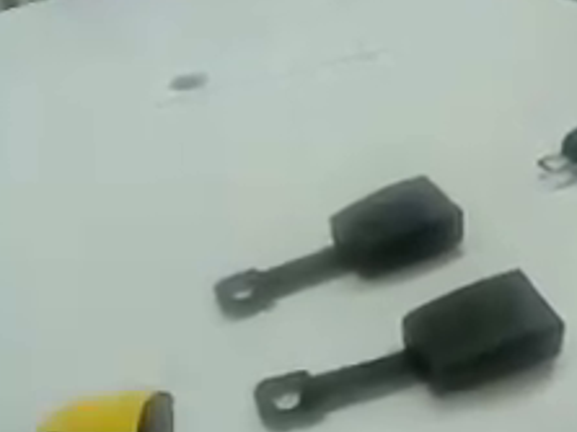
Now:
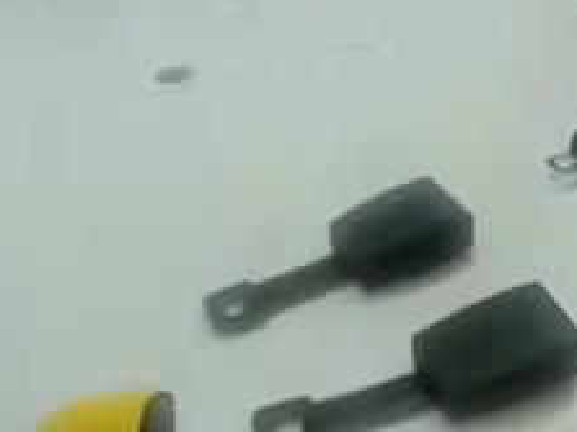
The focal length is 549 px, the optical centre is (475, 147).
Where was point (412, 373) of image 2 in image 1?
[402, 351]
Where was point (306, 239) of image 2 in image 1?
[306, 233]
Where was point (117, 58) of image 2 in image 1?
[133, 65]
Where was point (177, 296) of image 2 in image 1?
[183, 287]
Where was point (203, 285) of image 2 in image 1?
[212, 273]
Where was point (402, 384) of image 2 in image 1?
[393, 361]
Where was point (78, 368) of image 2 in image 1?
[96, 346]
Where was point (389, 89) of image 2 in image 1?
[391, 95]
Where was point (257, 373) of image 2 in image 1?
[260, 351]
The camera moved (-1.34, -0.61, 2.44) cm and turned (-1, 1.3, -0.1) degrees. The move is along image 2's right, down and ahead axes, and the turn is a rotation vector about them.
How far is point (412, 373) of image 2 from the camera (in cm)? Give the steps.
In image 1: (402, 351)
Lens distortion: too large to triangulate
Depth ~ 24.0 cm
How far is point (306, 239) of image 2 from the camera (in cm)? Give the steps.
In image 1: (306, 233)
Lens distortion: too large to triangulate
Depth ~ 31.4 cm
